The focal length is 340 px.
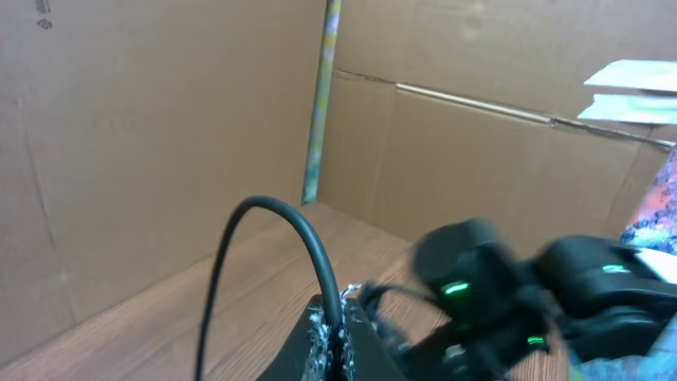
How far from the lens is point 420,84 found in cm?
89.8

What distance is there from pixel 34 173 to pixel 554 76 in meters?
0.974

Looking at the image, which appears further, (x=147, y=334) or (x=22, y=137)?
(x=147, y=334)

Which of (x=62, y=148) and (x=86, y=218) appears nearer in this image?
(x=62, y=148)

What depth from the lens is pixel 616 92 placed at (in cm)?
68.8

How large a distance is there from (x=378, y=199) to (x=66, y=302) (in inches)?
30.92

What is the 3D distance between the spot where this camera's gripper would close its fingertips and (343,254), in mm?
868

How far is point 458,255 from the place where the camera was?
247mm

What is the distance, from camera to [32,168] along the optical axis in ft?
1.661

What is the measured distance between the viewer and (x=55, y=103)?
50.2 cm

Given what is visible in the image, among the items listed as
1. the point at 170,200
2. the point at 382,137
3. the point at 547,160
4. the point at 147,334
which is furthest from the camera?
the point at 382,137

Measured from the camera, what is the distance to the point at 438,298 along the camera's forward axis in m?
0.254

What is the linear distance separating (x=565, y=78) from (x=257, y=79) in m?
0.683

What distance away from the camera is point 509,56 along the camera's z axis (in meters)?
0.771

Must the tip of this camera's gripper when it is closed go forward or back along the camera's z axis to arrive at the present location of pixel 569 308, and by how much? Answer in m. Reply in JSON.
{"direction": "forward", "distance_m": 0.146}

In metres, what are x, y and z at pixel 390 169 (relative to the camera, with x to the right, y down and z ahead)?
(0.152, -0.063, 1.020)

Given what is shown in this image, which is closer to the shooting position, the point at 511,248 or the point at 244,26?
the point at 244,26

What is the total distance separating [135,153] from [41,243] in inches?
7.98

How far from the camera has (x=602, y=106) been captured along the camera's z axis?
27.80 inches

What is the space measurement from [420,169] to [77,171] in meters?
0.775

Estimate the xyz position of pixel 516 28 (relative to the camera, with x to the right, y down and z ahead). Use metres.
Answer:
(0.389, -0.358, 0.748)

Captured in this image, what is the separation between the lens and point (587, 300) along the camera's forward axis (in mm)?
232

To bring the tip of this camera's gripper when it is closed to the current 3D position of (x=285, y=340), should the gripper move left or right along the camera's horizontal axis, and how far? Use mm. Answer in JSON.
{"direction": "left", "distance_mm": 106}

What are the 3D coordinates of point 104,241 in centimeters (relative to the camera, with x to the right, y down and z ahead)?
(-43.6, 9.4, 63.2)

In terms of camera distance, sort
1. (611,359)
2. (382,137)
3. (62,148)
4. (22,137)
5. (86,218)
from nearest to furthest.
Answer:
(611,359) → (22,137) → (62,148) → (86,218) → (382,137)

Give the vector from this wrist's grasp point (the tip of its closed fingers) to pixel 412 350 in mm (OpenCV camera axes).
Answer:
(63, 104, 200)

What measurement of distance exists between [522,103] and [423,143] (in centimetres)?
25.6
